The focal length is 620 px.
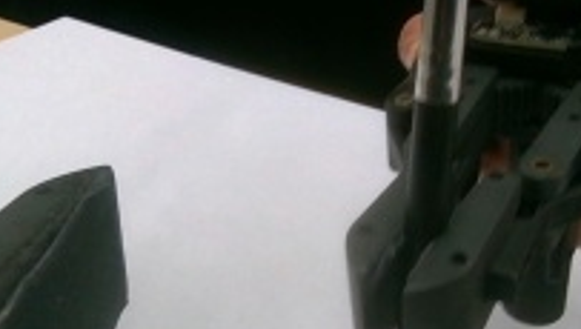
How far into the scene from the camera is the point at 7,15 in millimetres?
1449

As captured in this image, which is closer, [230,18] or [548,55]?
[548,55]

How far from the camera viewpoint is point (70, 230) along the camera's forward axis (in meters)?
0.079

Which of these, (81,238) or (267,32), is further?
(267,32)

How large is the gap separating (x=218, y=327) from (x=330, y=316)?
5.5 cm

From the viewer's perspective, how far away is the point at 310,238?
0.356m

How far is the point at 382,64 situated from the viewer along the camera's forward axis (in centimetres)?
120.4

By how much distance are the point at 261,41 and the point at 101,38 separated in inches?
29.20

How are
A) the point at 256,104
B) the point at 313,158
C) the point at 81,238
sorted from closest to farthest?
the point at 81,238 < the point at 313,158 < the point at 256,104

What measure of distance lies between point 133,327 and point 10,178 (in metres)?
0.132

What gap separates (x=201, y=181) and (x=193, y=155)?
3.1 centimetres

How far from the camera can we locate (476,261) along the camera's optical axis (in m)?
0.108

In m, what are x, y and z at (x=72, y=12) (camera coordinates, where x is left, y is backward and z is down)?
(0.475, -1.394, -0.334)

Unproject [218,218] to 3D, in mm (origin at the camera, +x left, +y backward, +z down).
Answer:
(40, -358, 31)

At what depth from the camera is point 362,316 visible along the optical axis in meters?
0.112

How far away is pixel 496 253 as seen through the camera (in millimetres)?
120

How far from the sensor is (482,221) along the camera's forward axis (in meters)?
0.117

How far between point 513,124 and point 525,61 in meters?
0.018

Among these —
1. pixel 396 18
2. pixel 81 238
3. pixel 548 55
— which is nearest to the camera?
pixel 81 238

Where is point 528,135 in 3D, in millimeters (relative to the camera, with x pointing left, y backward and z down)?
(-69, -175, -8)

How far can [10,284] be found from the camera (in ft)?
0.221

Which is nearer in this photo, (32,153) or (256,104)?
(32,153)

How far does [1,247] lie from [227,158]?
1.124 ft
